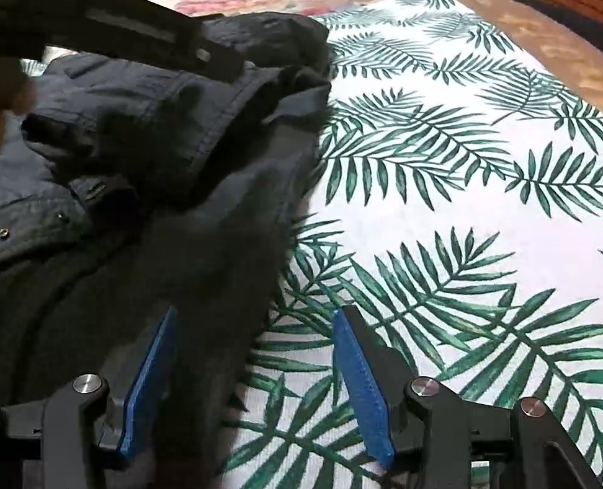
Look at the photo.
Camera-to-point (440,308) range (inches)? Answer in JSON.
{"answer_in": 6.2}
Tell me if point (230,305) is beyond 4 inches from the camera. Answer in JSON.
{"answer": true}
I'm trying to tell which is farther from the camera, point (546,359) or point (560,154). Answer in JSON.
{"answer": "point (560,154)"}
Given point (380,202) and point (259,440), return the one farther from the camera. Answer in JSON.
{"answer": "point (380,202)"}
is point (147,351) closer than 6 inches to the camera
Answer in JSON.
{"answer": true}
How much is the distance from point (147,351) to point (440,308) (inches)? Answer in JSON.
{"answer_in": 4.7}
How far off is point (230,305) from point (546,359) (inches)? Answer in JSON.
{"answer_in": 5.1}
